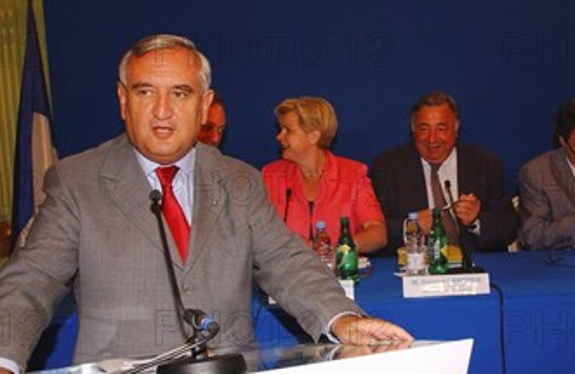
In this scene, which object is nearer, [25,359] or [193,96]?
[25,359]

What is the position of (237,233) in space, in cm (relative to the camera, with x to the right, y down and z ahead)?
(-11, 11, 185)

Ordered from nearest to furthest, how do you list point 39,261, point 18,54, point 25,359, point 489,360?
point 25,359 → point 39,261 → point 489,360 → point 18,54

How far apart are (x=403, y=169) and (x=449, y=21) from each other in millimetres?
1408

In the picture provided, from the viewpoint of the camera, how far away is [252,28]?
4.59 meters

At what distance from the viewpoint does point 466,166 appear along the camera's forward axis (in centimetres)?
350

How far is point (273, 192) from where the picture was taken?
11.0ft

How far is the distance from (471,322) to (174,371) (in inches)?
59.4

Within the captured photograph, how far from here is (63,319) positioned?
2433mm

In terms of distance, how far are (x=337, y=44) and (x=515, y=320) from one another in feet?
8.40

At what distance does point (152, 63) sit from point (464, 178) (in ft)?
6.78

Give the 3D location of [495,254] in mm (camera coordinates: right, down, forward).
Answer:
(785, 255, 2995)

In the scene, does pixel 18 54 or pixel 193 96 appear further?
pixel 18 54

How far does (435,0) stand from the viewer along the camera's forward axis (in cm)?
455

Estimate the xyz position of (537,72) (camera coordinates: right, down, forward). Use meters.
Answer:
(1.42, -0.65, 4.56)

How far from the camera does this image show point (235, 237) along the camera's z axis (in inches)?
72.6

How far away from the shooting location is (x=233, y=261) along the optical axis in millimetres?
1829

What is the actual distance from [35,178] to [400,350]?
3765 millimetres

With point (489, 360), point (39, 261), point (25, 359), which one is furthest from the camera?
point (489, 360)

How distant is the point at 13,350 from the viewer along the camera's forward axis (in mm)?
1335

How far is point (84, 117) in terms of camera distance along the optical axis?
4.65m

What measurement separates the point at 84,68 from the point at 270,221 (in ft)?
10.1

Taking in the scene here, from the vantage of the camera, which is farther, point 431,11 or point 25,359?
point 431,11
